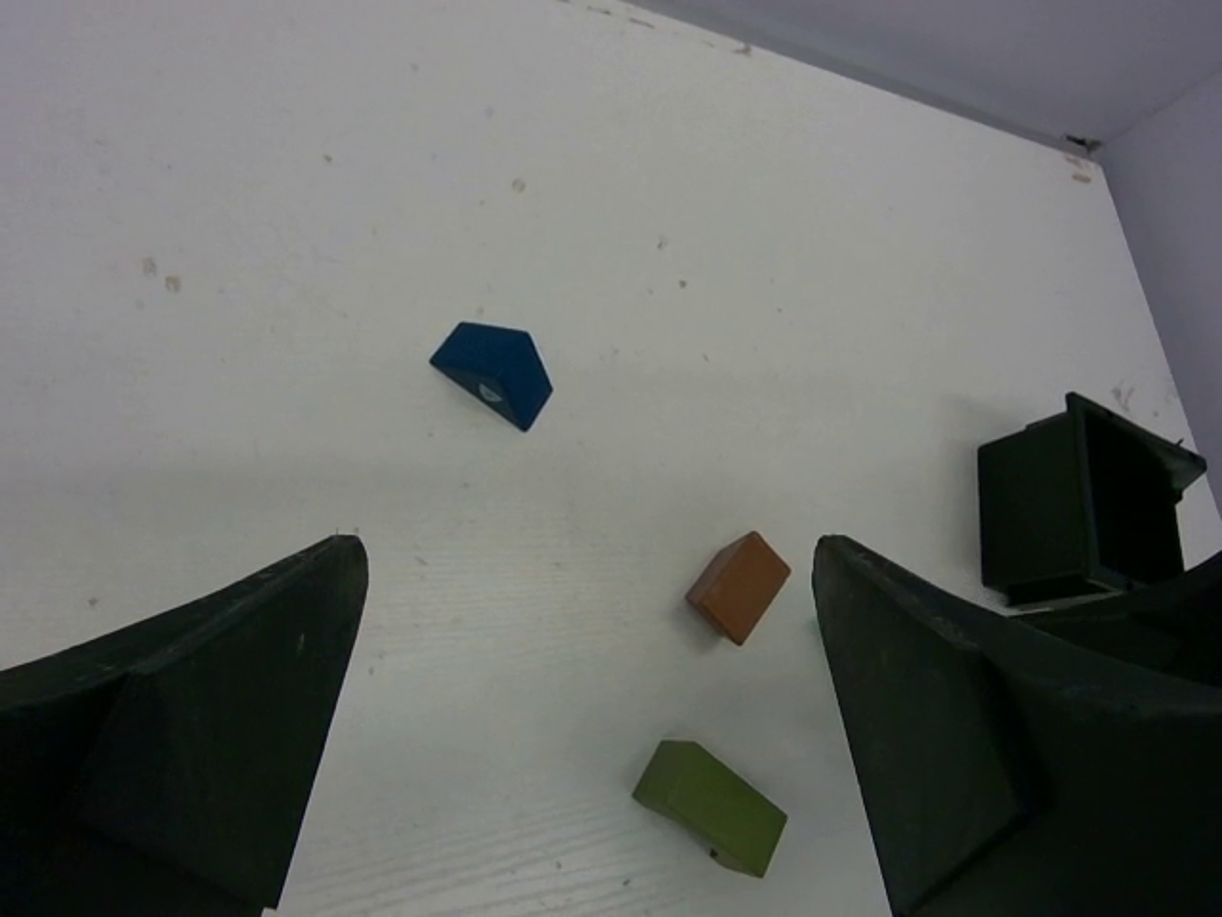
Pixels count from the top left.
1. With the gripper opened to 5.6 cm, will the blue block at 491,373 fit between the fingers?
yes
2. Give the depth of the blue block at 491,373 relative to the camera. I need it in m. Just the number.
0.338
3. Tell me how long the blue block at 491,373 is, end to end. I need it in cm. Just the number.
5.6
